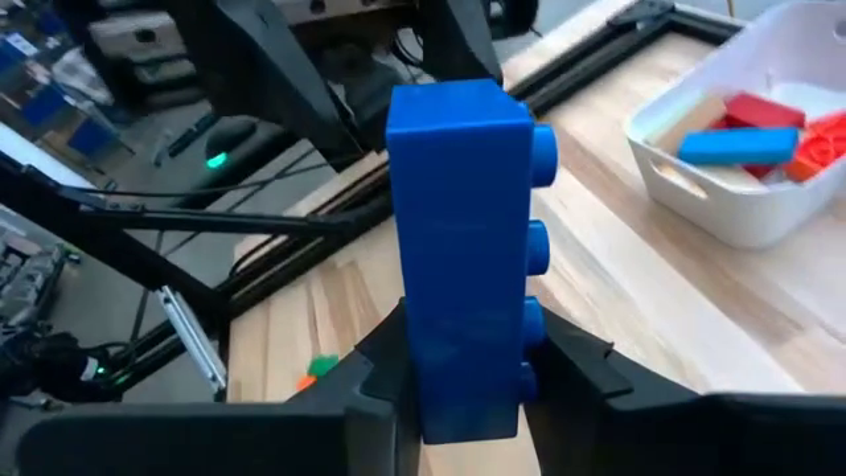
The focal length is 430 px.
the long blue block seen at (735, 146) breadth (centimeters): 2.9
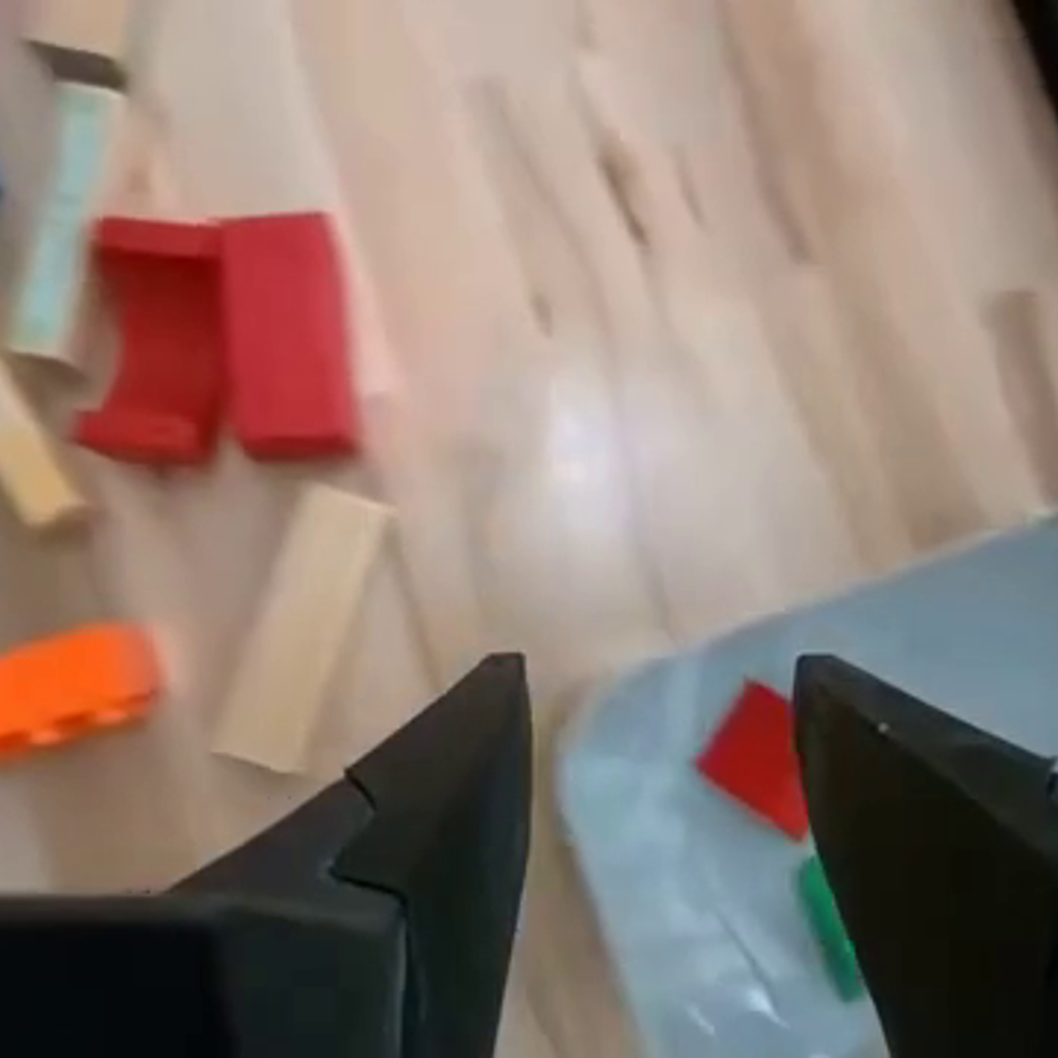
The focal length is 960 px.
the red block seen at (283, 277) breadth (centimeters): 3.2
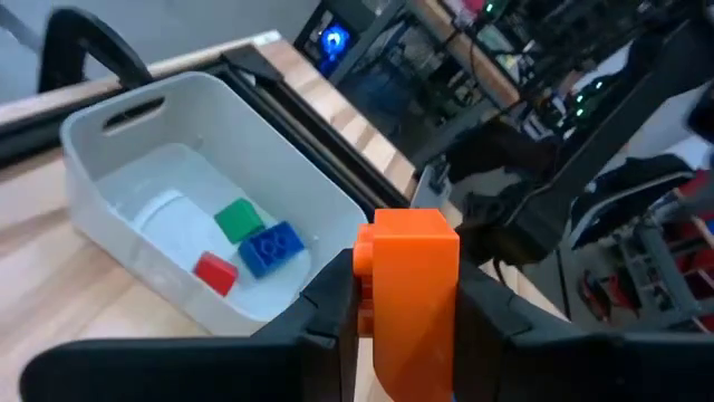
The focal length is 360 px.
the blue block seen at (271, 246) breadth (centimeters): 3.3
